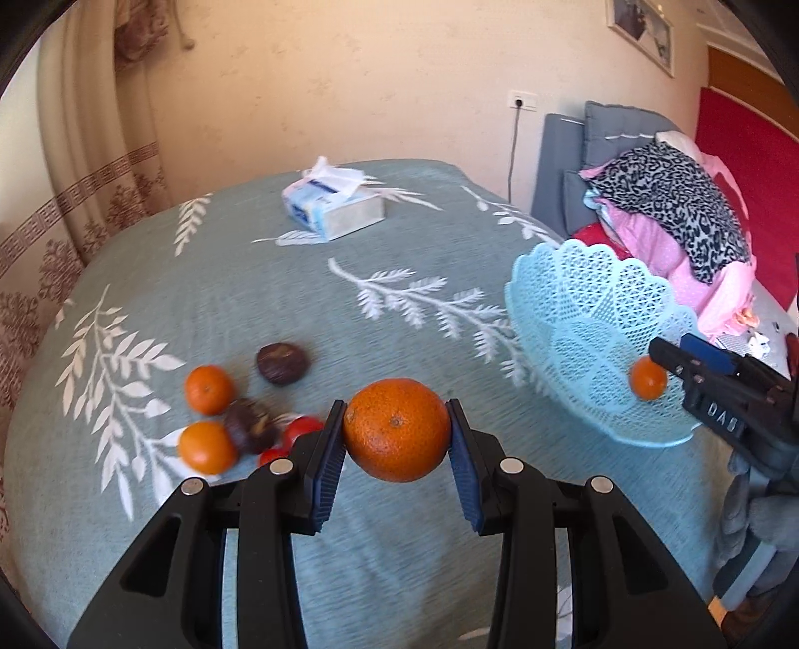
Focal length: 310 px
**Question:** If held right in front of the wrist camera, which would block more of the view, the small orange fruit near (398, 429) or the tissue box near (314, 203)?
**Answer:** the tissue box

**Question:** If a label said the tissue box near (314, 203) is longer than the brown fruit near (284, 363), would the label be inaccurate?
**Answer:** no

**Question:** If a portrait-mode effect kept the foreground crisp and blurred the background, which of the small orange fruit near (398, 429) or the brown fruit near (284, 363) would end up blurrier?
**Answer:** the brown fruit

